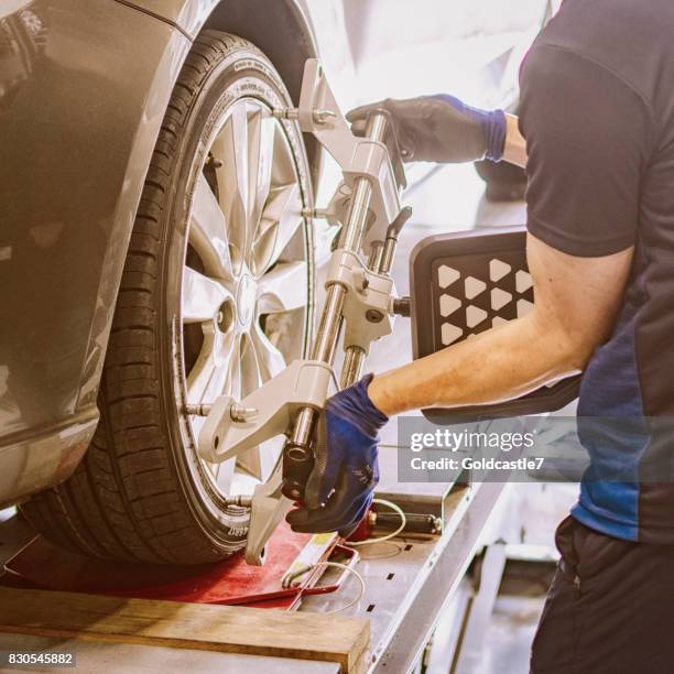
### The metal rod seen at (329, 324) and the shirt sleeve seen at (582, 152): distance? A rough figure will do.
Roughly 51 cm.

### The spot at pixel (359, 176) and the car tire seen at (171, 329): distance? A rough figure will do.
Roughly 43 cm.

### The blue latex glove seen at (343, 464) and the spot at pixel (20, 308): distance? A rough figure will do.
Roughly 44 cm.

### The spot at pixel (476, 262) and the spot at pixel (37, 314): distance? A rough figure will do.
Roughly 57 cm.

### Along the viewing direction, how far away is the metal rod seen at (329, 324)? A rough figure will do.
It's roughly 190 cm from the lens.

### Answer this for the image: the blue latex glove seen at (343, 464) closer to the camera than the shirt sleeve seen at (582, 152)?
no

